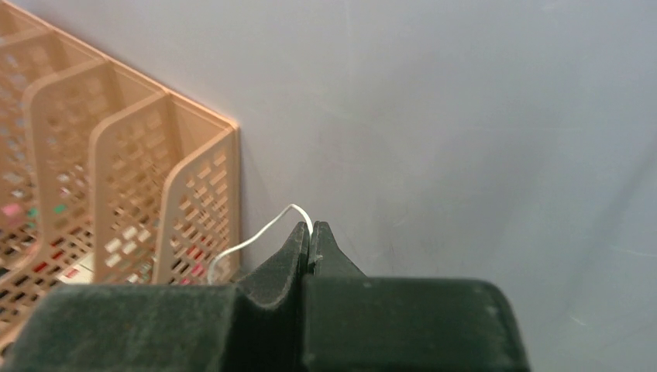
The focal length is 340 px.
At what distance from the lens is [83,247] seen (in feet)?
1.414

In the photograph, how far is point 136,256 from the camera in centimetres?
40.5

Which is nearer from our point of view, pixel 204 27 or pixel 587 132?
pixel 587 132

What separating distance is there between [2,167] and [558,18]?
52.4cm

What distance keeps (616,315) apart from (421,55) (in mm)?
233

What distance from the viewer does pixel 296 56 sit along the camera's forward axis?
23.7 centimetres

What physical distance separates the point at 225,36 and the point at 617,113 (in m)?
0.256

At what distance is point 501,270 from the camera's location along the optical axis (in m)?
0.265

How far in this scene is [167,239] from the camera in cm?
29.7

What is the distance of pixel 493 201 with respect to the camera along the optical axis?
0.754 ft

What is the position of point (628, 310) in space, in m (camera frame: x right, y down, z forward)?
(0.209, 0.084, 0.232)

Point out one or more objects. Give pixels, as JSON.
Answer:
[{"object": "whitish cable", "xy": [254, 238]}]

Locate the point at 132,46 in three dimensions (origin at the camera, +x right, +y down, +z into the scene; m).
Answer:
(-0.192, -0.140, 0.325)

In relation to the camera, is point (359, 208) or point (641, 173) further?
point (359, 208)

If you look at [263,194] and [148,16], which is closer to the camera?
[148,16]

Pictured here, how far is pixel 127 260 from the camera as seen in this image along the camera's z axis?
0.395 metres

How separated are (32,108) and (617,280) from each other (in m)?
0.482

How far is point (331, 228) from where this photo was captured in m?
0.339
